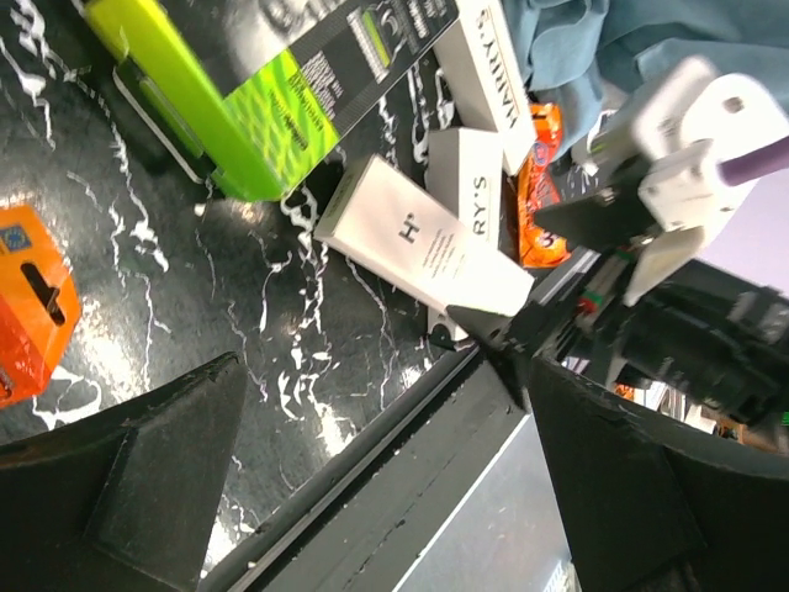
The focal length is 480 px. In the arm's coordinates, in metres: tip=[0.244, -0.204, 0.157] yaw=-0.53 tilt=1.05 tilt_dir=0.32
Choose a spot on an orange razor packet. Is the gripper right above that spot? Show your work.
Orange razor packet: at (40, 302)
Where the gripper would land: (172, 305)
Gap right in the image ≈ -0.059 m
Gap up in the image ≈ 0.010 m
Image right, in the arm's axes = (cos(yaw), sin(yaw)) = (cos(-0.53), sin(-0.53)) = (0.863, -0.506)
Image up, in the arm's axes = (-sin(yaw), cos(yaw)) = (0.506, 0.863)
Move = gap right × image right + gap up × image up = -0.059 × (0.863, -0.506) + 0.010 × (0.506, 0.863) = (-0.046, 0.038) m
New position = tip + move = (0.244, -0.204) + (-0.046, 0.038) = (0.198, -0.166) m
Distance to move = √((-0.046)² + 0.038²) = 0.060 m
Lined up (within 0.02 m)? 0.060 ≥ 0.02, so no
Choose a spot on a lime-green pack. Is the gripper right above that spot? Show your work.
Lime-green pack: at (250, 86)
Where the gripper would land: (172, 305)
Gap right in the image ≈ 0.014 m
Gap up in the image ≈ 0.100 m
Image right, in the arm's axes = (cos(yaw), sin(yaw)) = (cos(-0.53), sin(-0.53)) = (0.863, -0.506)
Image up, in the arm's axes = (-sin(yaw), cos(yaw)) = (0.506, 0.863)
Move = gap right × image right + gap up × image up = 0.014 × (0.863, -0.506) + 0.100 × (0.506, 0.863) = (0.063, 0.079) m
New position = tip + move = (0.244, -0.204) + (0.063, 0.079) = (0.307, -0.125) m
Distance to move = √(0.063² + 0.079²) = 0.101 m
Lined up (within 0.02 m)? 0.101 ≥ 0.02, so no
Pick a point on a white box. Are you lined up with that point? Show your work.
White box: at (475, 52)
Where the gripper would land: (172, 305)
Gap right in the image ≈ 0.219 m
Gap up in the image ≈ 0.171 m
Image right, in the arm's axes = (cos(yaw), sin(yaw)) = (cos(-0.53), sin(-0.53)) = (0.863, -0.506)
Image up, in the arm's axes = (-sin(yaw), cos(yaw)) = (0.506, 0.863)
Move = gap right × image right + gap up × image up = 0.219 × (0.863, -0.506) + 0.171 × (0.506, 0.863) = (0.276, 0.037) m
New position = tip + move = (0.244, -0.204) + (0.276, 0.037) = (0.520, -0.167) m
Distance to move = √(0.276² + 0.037²) = 0.278 m
Lined up (within 0.02 m)? 0.278 ≥ 0.02, so no
